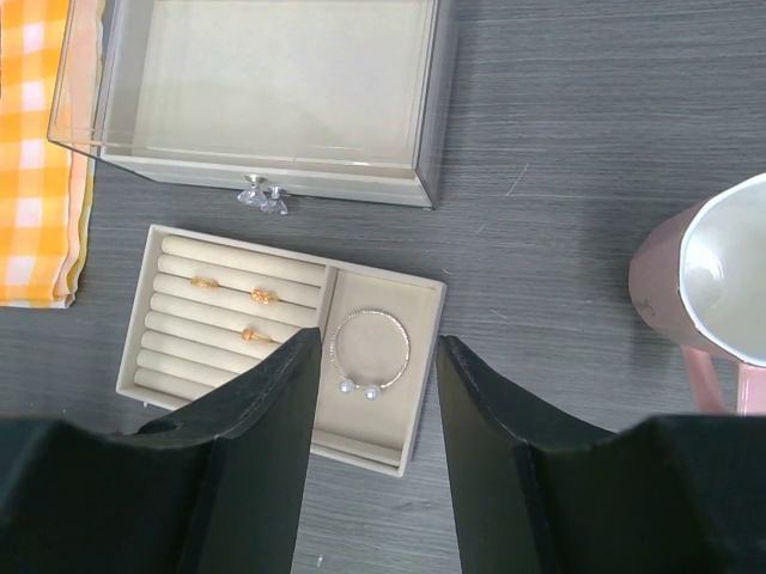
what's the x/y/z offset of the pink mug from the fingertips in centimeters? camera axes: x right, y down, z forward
(20.1, -2.7, 14.4)

